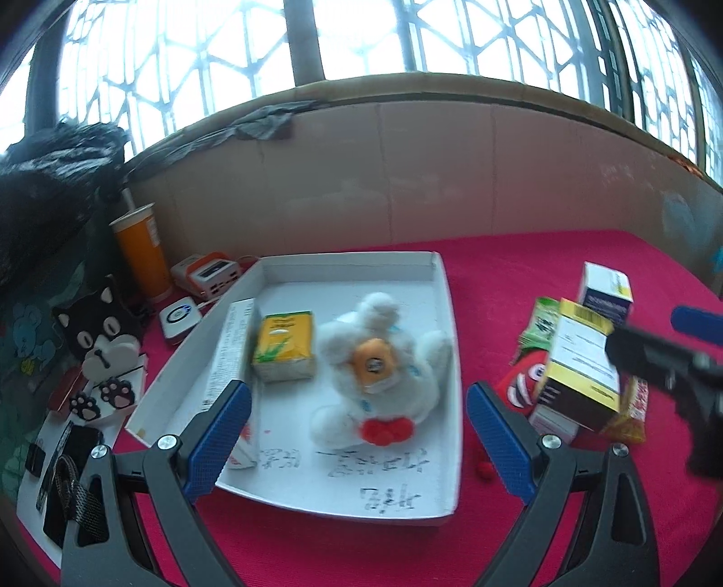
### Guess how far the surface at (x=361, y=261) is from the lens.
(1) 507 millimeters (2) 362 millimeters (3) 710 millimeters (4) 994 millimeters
2

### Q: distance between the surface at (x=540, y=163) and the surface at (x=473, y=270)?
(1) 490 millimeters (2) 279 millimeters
2

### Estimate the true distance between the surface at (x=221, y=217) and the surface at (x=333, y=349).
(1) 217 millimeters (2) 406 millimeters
2

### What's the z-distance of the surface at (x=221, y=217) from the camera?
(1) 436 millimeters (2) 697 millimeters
1

